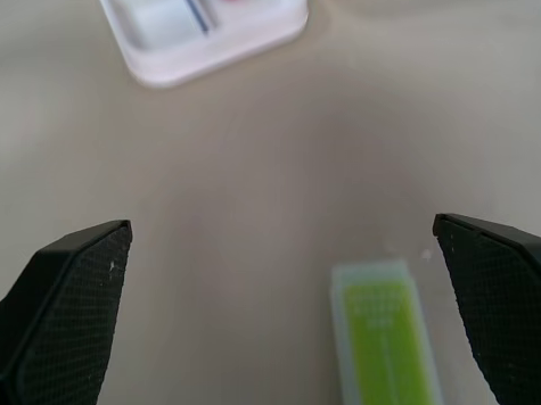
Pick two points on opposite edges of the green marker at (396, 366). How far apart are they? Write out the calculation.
Physical size: about 2.7 cm
Edges: (339, 374), (434, 361)
Apparent size = sqrt((434 - 339)^2 + (374 - 361)^2) = 96 px
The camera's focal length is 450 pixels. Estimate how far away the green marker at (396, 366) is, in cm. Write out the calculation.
Depth = focal length * physical size / apparent size = 450 * 2.7 / 96 = 12.7 cm
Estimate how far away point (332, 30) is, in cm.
20.1
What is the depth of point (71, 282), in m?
0.069
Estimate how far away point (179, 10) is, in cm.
22.2
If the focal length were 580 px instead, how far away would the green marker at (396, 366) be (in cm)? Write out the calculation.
Depth = focal length * physical size / apparent size = 580 * 2.7 / 96 = 16.3 cm
